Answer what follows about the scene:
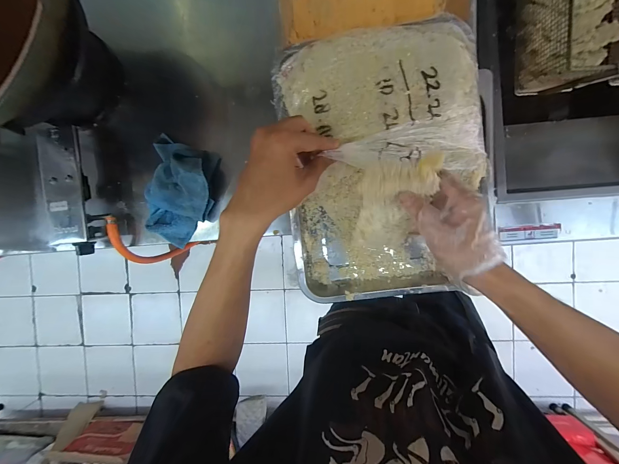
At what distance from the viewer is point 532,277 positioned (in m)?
1.422

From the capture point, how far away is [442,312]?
54.4cm

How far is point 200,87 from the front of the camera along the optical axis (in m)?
0.865

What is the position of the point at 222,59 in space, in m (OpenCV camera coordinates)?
(-0.290, -0.577, 0.883)

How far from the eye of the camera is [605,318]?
1.377m

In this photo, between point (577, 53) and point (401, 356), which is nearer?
point (401, 356)

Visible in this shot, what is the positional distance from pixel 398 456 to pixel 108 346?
2.184 m

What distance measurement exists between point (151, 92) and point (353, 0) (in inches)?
22.19

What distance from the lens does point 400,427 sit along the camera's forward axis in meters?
0.280

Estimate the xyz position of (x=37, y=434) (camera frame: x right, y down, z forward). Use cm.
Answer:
(-167.4, 124.6, 162.9)

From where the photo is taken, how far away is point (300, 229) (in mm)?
413

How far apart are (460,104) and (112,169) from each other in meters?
0.784

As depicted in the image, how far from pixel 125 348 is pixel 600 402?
215.9 centimetres

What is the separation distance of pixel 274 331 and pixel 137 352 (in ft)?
3.252

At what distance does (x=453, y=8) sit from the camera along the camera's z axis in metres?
0.471

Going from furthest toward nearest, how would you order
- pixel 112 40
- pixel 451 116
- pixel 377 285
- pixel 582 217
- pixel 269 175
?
pixel 112 40 > pixel 582 217 > pixel 377 285 > pixel 451 116 > pixel 269 175

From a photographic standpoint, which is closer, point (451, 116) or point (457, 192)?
point (457, 192)

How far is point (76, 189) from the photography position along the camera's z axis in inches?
22.03

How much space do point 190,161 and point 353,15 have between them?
47.2 cm

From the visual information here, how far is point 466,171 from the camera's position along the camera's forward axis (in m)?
0.368

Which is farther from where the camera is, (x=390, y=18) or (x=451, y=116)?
(x=390, y=18)

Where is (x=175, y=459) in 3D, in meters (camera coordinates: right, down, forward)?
(-0.125, 0.212, 0.246)

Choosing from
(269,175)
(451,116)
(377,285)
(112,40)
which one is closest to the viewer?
(269,175)
